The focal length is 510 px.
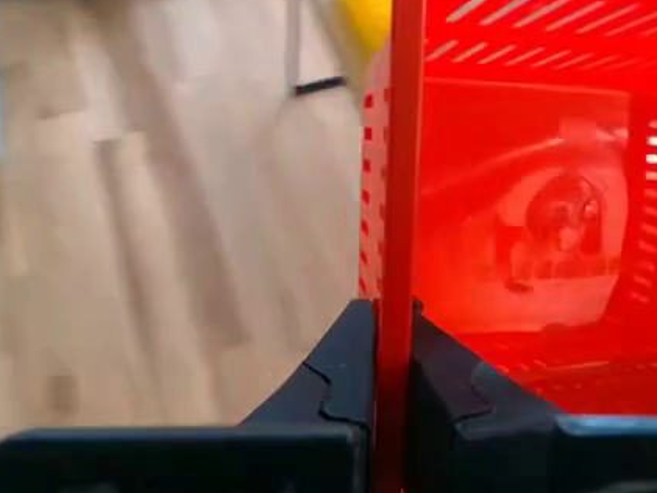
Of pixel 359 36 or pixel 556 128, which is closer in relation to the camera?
pixel 556 128

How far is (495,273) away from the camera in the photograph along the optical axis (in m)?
0.206

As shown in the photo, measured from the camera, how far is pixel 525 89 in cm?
19.5

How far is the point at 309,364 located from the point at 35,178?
0.481 metres

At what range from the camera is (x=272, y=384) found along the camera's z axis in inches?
16.59

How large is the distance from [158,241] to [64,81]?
206mm

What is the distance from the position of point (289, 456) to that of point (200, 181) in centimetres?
47.0

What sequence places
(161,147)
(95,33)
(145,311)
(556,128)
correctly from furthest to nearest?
(95,33) → (161,147) → (145,311) → (556,128)

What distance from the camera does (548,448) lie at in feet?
0.136

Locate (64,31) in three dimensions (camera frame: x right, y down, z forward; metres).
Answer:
(-0.282, -0.229, 0.532)

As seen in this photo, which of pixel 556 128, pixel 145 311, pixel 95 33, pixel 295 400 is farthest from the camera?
pixel 95 33

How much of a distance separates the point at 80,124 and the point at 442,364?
51.0 centimetres

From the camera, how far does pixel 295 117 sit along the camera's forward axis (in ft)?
1.710

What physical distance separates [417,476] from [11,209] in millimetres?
483

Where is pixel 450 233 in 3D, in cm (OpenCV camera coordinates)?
(4.8, -0.5, 19.8)

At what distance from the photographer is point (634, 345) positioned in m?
0.217

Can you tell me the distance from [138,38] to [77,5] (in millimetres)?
82

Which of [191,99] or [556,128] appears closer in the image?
[556,128]

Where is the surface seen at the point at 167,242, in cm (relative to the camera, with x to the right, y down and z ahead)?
(-14.5, -0.4, 45.7)

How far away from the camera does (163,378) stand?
0.414 metres

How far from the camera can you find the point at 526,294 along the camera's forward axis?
0.211m

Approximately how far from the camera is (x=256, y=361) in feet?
1.400

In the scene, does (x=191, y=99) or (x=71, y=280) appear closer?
(x=71, y=280)
